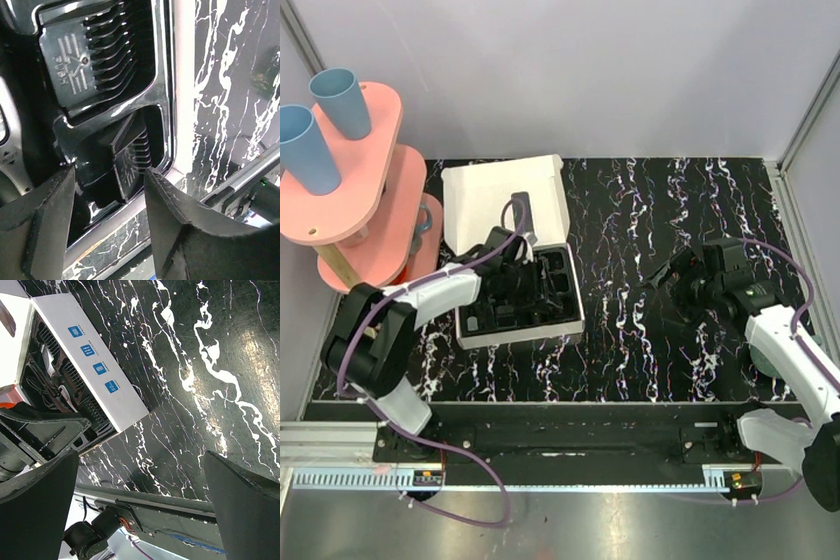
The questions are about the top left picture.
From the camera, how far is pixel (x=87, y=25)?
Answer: 10.5cm
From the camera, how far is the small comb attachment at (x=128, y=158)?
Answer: 15.1cm
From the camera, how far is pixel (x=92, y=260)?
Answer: 27.5cm
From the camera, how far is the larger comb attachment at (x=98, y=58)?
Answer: 11.5cm
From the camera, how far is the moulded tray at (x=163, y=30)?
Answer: 12.7cm
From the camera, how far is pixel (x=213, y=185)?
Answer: 40.3cm
